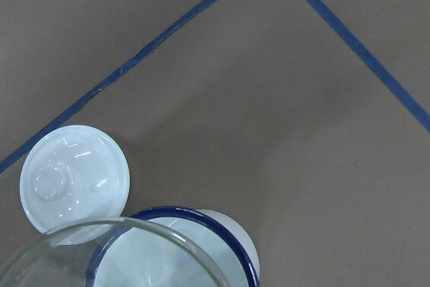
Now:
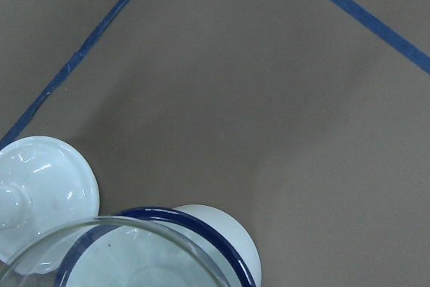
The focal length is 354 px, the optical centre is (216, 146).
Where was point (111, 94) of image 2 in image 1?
[155, 101]
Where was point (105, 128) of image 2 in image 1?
[145, 129]
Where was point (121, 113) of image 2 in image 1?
[160, 119]
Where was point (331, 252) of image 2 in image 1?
[323, 272]
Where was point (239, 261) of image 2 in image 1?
[249, 263]
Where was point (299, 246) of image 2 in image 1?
[296, 262]
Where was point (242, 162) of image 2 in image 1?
[259, 181]
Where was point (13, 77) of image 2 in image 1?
[71, 70]
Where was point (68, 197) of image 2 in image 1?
[104, 183]
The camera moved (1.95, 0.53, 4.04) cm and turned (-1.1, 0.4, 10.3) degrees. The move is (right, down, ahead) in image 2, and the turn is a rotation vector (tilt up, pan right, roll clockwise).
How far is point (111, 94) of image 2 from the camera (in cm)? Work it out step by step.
Same point in image 1: (155, 101)
Lens distortion: small
With the camera's turn undone = (155, 101) rotated by (1.1, -0.4, -10.3) degrees = (145, 106)
Disparity in x = 145 - 111 = 34 px
Pixels from centre = 145 - 216 = -71 px
Depth = (focal length * move right - pixels from centre * move ahead) / disparity = (354 * 1.95 - (-71) * 4.04) / 34 = (690.3 - (-286.84)) / 34 = 977.14 / 34 = 28.7 cm
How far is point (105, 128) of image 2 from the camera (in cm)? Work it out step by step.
Same point in image 1: (145, 129)
Lens distortion: small
With the camera's turn undone = (145, 129) rotated by (1.1, -0.4, -10.3) degrees = (140, 135)
Disparity in x = 140 - 105 = 35 px
Pixels from centre = 140 - 216 = -76 px
Depth = (focal length * move right - pixels from centre * move ahead) / disparity = (354 * 1.95 - (-76) * 4.04) / 35 = (690.3 - (-307.04)) / 35 = 997.34 / 35 = 28.5 cm
